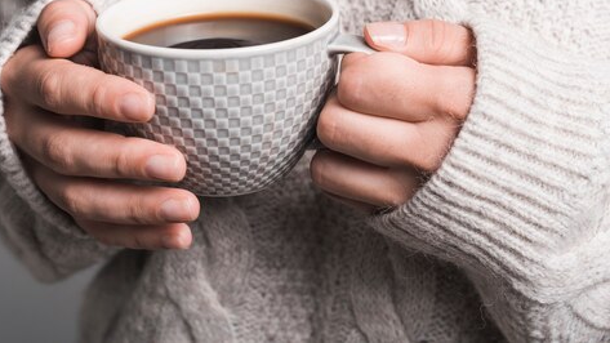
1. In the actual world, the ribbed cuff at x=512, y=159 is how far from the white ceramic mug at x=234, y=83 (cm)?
They're about 12.8 centimeters apart.
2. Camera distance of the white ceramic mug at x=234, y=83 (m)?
0.464 meters, roughly.
